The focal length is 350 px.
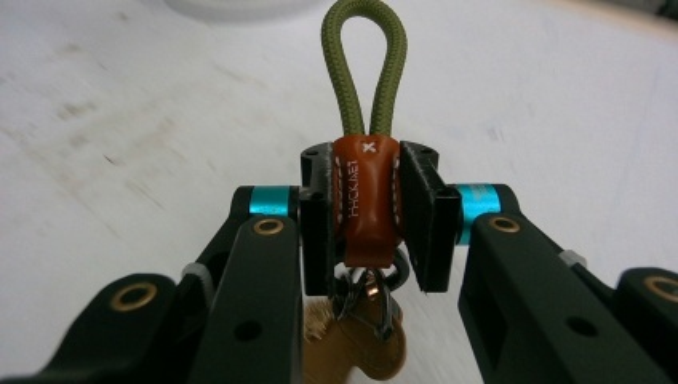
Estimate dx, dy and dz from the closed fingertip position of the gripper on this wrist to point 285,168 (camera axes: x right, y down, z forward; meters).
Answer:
(-0.038, -0.019, 0.077)

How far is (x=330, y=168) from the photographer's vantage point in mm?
97

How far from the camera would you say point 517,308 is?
5.6 centimetres

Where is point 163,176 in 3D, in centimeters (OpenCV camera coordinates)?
(-9.3, -0.8, 18.5)

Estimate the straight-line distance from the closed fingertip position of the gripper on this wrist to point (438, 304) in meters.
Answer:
0.063

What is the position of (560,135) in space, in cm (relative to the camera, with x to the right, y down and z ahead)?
(13.2, -3.3, 20.5)

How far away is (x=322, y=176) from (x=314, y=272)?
0.025 m

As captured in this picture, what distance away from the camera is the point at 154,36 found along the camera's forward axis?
26.7cm

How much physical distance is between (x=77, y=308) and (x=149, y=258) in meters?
0.032

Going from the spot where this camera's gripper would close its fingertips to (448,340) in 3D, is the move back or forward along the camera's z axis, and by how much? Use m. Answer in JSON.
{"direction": "forward", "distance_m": 0.025}

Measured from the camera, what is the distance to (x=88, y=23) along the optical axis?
27.8 centimetres

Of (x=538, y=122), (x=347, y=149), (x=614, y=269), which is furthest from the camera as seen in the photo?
(x=538, y=122)

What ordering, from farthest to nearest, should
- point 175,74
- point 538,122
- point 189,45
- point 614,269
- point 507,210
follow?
1. point 189,45
2. point 175,74
3. point 538,122
4. point 614,269
5. point 507,210

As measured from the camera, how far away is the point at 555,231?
0.167 m

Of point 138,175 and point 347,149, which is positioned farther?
point 138,175

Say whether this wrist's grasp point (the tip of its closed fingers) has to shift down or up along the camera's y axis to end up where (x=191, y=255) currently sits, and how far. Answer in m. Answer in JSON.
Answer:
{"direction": "down", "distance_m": 0.023}

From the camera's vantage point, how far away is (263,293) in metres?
0.056

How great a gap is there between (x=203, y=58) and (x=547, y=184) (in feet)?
0.776

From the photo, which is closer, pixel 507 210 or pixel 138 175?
pixel 507 210

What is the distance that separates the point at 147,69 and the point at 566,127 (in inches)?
10.91

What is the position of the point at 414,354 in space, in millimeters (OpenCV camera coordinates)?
(30, 63, 135)

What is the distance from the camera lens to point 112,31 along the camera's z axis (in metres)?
0.270

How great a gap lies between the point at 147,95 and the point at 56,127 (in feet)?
0.178

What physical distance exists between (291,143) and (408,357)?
0.125 meters

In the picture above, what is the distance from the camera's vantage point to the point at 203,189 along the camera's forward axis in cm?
18.0

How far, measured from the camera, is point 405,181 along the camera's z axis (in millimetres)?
101

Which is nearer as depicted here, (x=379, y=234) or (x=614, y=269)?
(x=379, y=234)
